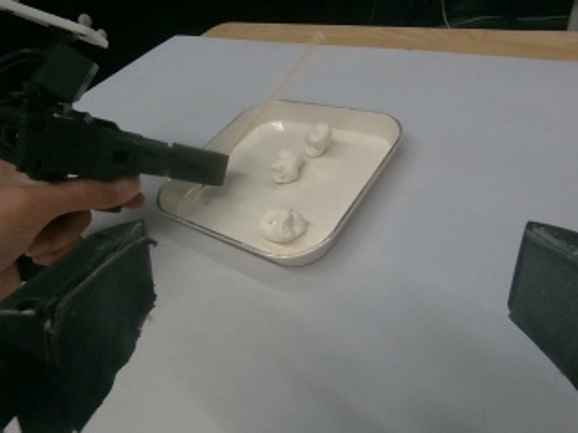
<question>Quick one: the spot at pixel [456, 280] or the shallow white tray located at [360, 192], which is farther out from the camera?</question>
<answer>shallow white tray located at [360, 192]</answer>
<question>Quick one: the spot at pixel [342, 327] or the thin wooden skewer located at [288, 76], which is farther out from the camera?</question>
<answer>thin wooden skewer located at [288, 76]</answer>
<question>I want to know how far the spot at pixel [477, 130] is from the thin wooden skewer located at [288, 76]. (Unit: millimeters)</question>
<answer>216</answer>
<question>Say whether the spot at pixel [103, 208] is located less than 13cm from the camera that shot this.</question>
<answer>no</answer>
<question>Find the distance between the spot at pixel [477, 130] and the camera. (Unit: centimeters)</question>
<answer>28.7</answer>
